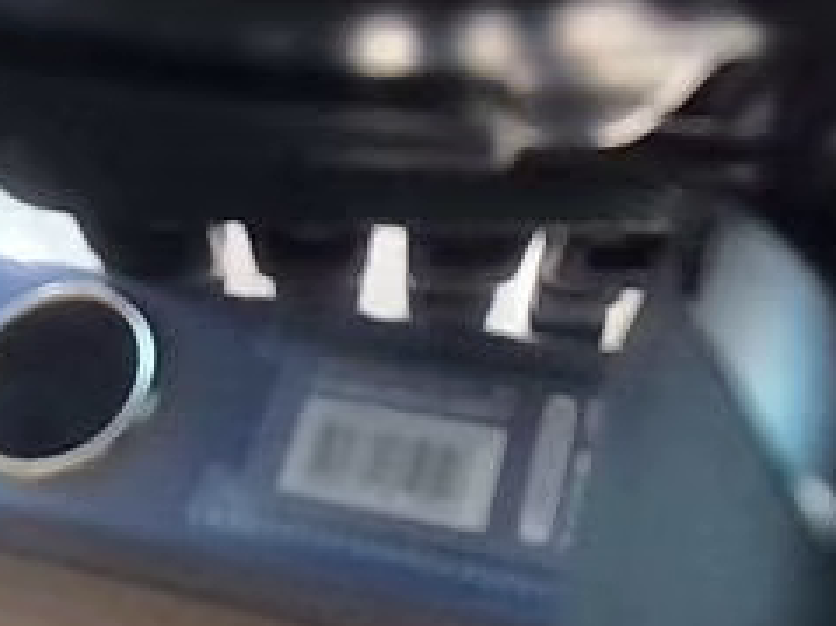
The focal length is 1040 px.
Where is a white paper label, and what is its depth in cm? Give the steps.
Position in the image: (404, 456)
Edges: (292, 442), (494, 481)
Span in the image = √((494 - 292)² + (481 - 442)²) = 206 px
Actual span ≈ 2.1 cm
Distance = focal length × actual span / span in the image = 1040 × 2.1 / 206 = 10.6 cm
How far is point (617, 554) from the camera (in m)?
0.065
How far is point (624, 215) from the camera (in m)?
0.069
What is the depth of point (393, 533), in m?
0.101
